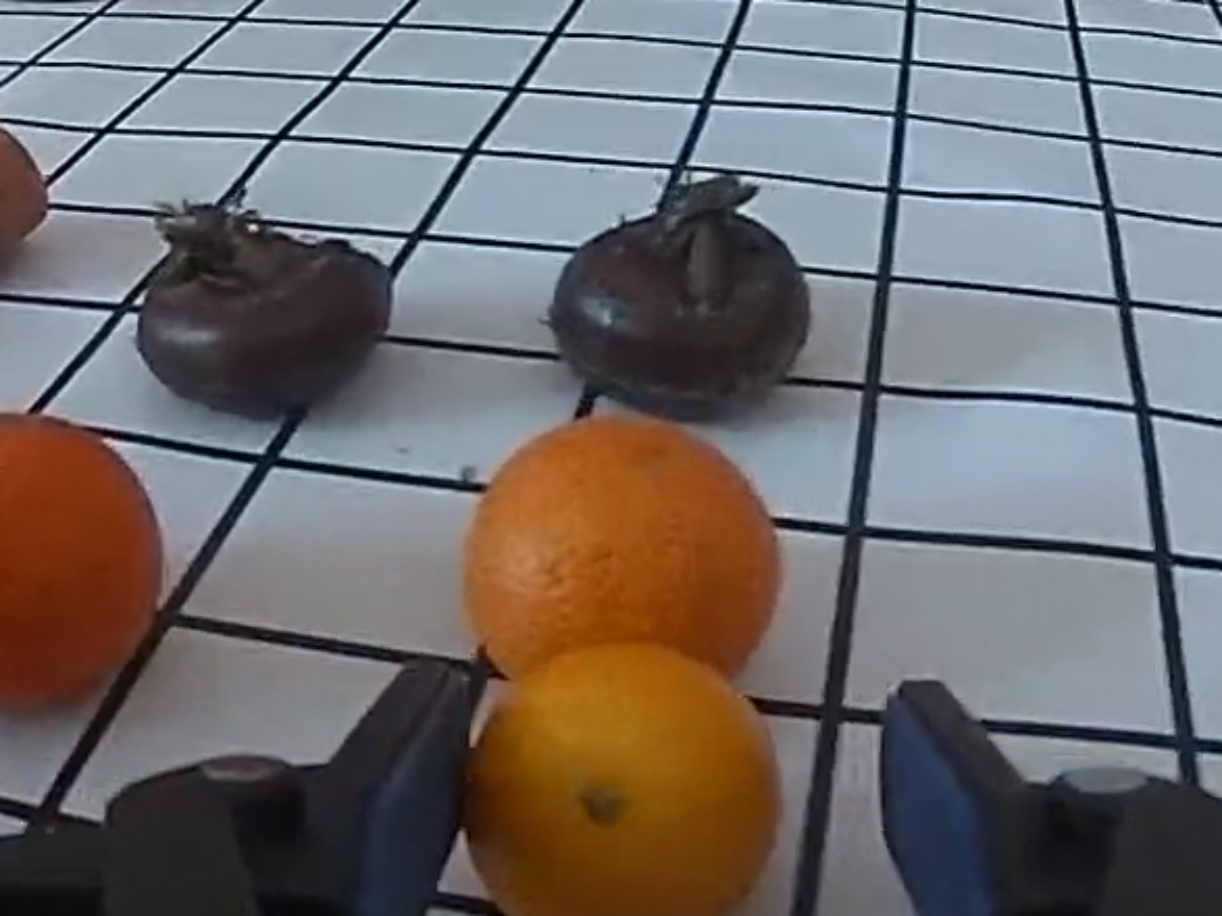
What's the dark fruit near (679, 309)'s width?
about 3.9 centimeters
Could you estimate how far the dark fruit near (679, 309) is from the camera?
about 24.7 centimeters
